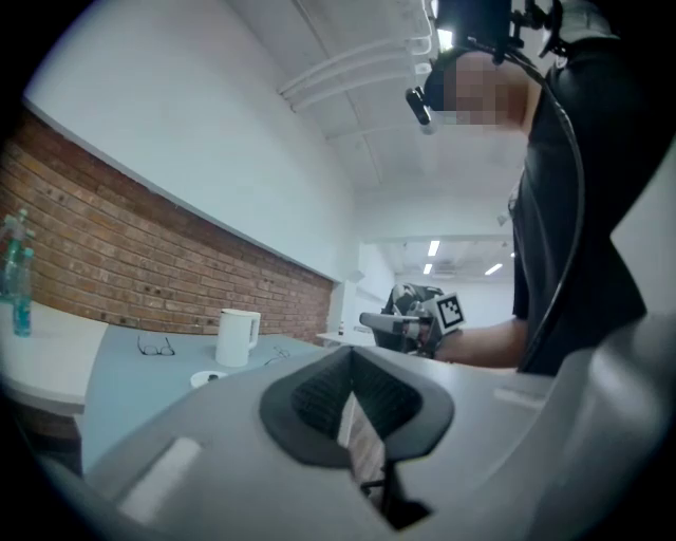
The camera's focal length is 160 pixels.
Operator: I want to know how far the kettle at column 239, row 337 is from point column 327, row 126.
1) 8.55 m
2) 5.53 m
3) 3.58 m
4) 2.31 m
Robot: 4) 2.31 m
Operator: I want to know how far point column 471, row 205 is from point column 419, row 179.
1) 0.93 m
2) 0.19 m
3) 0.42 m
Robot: 1) 0.93 m
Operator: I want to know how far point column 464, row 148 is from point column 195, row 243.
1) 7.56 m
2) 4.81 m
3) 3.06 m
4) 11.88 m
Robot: 3) 3.06 m
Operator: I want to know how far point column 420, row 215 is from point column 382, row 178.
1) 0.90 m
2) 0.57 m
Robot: 1) 0.90 m
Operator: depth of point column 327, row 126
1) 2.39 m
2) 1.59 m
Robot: 2) 1.59 m
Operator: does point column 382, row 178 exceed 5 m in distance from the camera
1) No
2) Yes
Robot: 1) No
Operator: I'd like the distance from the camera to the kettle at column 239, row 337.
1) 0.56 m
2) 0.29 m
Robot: 1) 0.56 m
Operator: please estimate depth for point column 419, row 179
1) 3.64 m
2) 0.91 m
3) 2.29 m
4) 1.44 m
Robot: 3) 2.29 m
